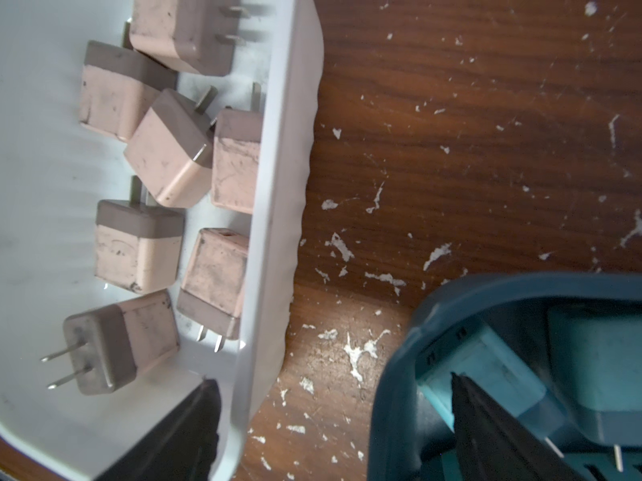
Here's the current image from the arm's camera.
Along the tool axis, the white tub near (35, 169) sits beyond the tool tip by 0.088 metres.
In the photo, the white tub near (35, 169) is found to the left of the gripper.
As shown by the wrist cam, the gripper reaches the white tub near (35, 169) in aim by moving up.
